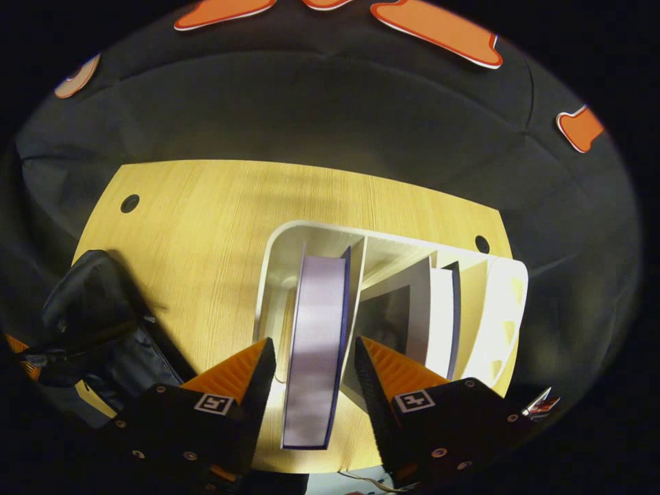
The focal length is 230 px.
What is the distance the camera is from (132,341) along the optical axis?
0.670 feet

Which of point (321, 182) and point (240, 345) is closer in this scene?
point (240, 345)

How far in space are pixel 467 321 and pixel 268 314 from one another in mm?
279

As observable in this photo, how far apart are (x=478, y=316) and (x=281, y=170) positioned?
1.463ft

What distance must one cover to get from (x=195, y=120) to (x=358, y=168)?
337 mm

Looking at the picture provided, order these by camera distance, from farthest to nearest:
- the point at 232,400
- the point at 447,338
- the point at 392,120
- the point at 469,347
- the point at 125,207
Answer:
the point at 125,207
the point at 392,120
the point at 469,347
the point at 447,338
the point at 232,400

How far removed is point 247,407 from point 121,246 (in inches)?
18.58

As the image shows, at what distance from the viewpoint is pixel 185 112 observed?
24.8 cm

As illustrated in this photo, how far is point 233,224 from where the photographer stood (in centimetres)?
36.6

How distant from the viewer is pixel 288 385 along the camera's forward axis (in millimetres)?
99

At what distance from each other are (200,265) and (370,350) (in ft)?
1.049

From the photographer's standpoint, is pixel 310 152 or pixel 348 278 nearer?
pixel 348 278

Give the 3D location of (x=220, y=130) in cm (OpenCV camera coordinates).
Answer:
(-19.2, -24.6, 31.5)

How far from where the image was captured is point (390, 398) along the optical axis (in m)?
0.070

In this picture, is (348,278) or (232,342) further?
(232,342)

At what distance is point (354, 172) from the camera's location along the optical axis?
445mm

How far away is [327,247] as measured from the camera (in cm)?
23.3

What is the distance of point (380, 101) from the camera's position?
9.34 inches

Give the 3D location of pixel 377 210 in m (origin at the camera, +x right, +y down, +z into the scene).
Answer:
(0.095, -0.082, 0.426)

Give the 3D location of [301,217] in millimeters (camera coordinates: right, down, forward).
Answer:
(-50, -61, 392)

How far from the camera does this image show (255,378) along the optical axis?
88 mm

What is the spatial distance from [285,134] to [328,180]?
142 mm

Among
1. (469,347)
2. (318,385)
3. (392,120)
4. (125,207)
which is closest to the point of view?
(318,385)
